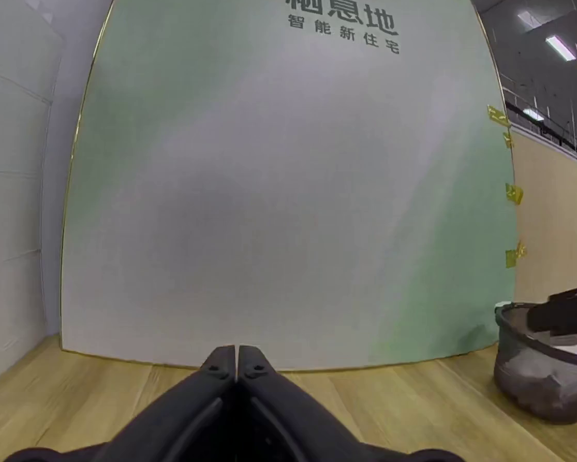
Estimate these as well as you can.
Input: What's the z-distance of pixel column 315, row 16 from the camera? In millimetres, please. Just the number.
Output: 545
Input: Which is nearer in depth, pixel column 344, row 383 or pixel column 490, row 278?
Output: pixel column 344, row 383
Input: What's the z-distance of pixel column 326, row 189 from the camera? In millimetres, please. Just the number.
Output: 566
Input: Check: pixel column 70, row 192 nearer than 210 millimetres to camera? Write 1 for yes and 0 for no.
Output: 0
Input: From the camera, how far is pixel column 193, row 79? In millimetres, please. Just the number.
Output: 479
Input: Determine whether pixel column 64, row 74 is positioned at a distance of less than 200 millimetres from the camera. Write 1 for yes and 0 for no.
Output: 0
